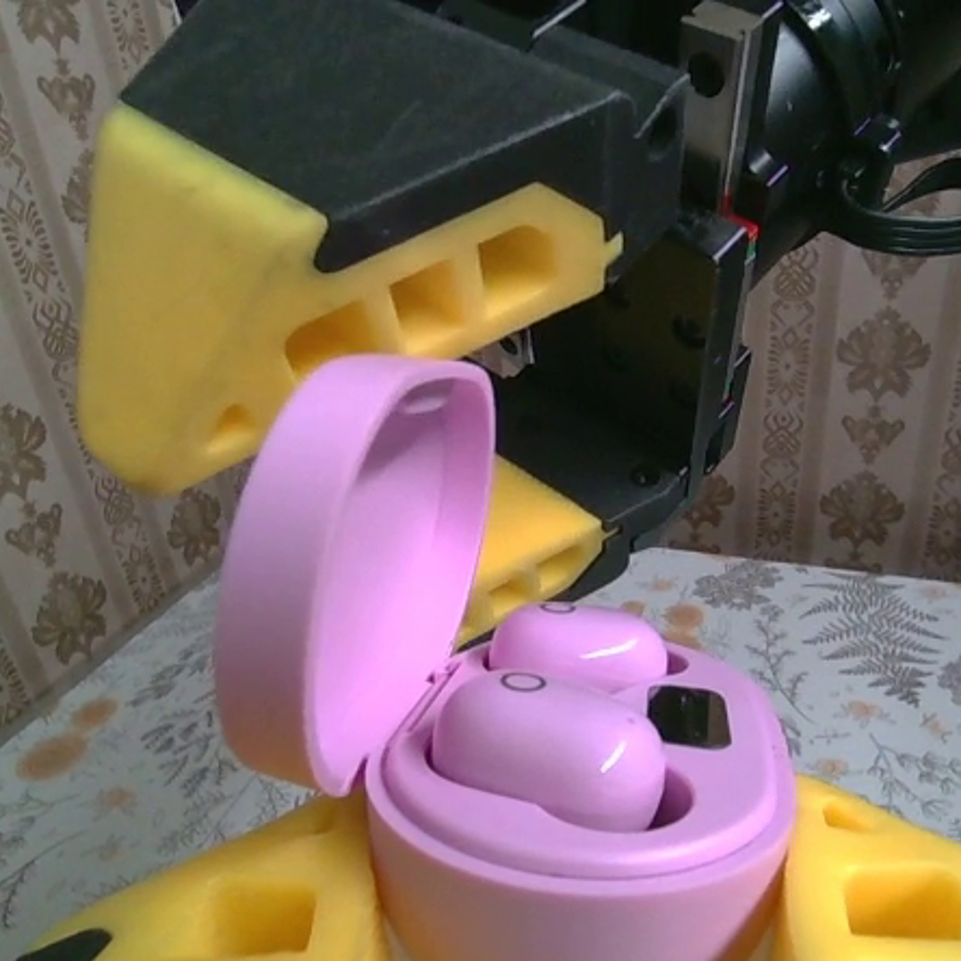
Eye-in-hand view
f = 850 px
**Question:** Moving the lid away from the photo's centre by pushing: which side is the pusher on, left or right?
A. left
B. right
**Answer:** B

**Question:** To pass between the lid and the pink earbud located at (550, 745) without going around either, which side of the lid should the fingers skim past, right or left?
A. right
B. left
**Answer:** A

